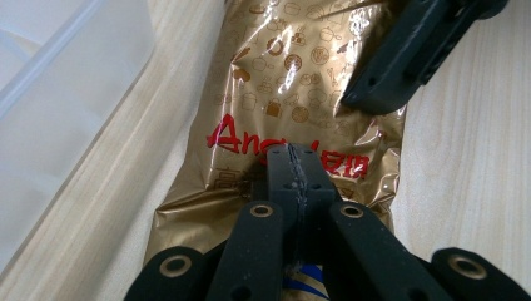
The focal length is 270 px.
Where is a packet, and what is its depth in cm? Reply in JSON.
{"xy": [297, 44], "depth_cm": 9.5}
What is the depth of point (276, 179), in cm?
7.5
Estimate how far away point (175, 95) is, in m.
0.125
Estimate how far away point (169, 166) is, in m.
0.113
